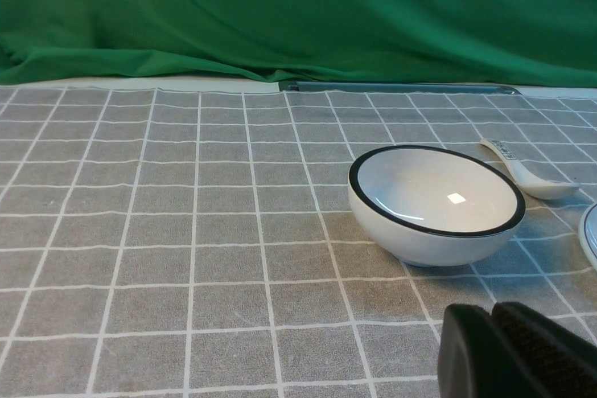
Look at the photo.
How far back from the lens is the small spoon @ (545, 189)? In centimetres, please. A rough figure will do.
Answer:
42 cm
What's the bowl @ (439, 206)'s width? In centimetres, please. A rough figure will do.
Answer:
11 cm
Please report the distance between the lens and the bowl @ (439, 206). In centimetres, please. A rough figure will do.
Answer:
37 cm
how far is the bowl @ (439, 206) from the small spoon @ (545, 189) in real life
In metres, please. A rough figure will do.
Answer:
0.12 m
